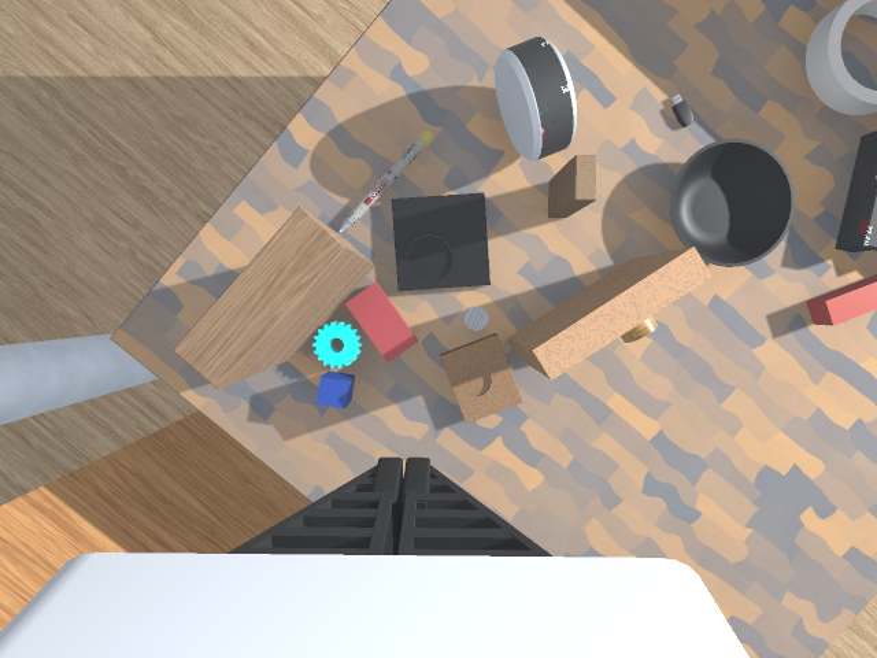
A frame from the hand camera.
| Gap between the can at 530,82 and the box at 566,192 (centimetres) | 1.4 |
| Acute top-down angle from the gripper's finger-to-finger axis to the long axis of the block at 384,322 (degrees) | 54 |
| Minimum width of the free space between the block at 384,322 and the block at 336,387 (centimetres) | 3.2 |
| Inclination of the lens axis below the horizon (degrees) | 86 |
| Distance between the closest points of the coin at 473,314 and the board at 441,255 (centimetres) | 1.8 |
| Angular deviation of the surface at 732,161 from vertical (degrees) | 47 |
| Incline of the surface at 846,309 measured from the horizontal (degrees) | 0 |
